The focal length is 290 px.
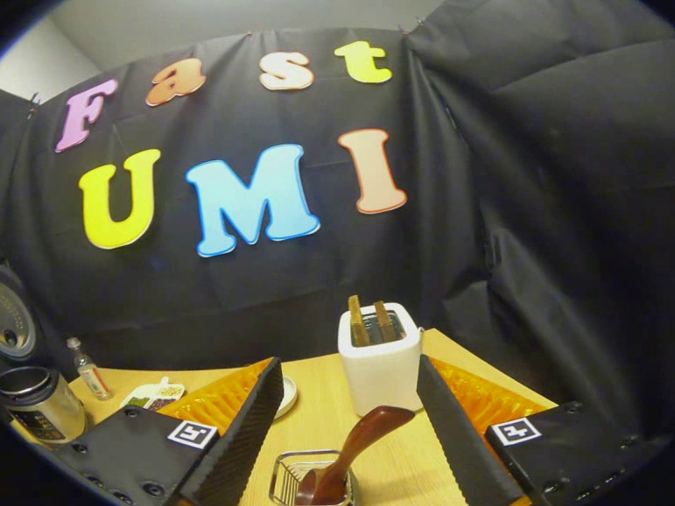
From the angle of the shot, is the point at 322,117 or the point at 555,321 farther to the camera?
the point at 322,117

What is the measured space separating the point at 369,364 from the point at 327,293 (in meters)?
0.414

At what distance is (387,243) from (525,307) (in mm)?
441

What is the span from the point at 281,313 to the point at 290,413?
13.46 inches

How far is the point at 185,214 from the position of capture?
66.8 cm

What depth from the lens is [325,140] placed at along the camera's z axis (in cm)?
76.8

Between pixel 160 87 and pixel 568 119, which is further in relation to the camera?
pixel 160 87

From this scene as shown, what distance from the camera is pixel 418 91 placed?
2.681ft

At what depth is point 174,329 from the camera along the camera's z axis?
25.89 inches

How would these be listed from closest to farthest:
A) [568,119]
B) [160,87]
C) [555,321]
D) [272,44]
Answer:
[568,119] → [555,321] → [160,87] → [272,44]

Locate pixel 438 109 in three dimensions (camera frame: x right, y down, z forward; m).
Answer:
(0.341, -0.556, 0.796)

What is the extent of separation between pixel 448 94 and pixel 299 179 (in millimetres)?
641

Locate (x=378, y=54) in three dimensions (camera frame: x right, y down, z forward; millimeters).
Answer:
(152, -889, 833)

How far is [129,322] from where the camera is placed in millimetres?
624

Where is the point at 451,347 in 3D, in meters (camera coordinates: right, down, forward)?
(0.247, 0.237, 0.547)

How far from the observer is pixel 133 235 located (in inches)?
24.00

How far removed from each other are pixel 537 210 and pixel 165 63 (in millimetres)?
1320

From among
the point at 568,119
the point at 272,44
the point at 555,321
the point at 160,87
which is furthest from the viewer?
the point at 272,44

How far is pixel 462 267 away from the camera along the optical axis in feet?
2.571

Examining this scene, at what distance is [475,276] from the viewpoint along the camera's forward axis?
781 mm

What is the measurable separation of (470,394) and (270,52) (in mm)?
1145

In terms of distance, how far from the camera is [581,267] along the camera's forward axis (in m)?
0.481

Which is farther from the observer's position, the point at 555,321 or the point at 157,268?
the point at 157,268
